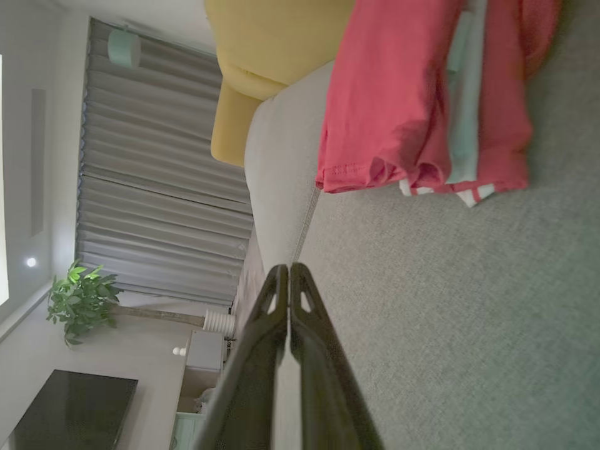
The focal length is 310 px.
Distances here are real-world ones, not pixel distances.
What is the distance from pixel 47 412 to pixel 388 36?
312.3cm

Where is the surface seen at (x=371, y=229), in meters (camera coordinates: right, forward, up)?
(0.055, 0.239, -0.004)

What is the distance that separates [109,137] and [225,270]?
2.031 m

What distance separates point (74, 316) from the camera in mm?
2824

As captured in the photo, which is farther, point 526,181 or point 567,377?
point 526,181

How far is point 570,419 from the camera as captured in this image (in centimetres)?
10.0

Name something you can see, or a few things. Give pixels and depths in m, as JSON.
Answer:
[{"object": "green plant", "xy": [80, 300], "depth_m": 2.857}]

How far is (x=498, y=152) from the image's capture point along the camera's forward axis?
137 millimetres

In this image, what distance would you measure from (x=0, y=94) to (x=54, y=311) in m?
1.975

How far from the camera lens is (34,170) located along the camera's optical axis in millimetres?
2983

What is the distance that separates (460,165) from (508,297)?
61 mm

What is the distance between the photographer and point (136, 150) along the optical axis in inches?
134.15

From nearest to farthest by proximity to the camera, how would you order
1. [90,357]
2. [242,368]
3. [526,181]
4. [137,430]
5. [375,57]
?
[242,368], [526,181], [375,57], [137,430], [90,357]

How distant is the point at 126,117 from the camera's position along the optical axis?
129.89 inches

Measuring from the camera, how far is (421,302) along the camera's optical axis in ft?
0.567

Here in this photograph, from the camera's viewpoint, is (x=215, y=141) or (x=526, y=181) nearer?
(x=526, y=181)

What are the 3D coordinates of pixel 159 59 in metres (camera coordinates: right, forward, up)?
(-1.454, 3.215, 1.709)

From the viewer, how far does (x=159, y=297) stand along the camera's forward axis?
3.935 meters
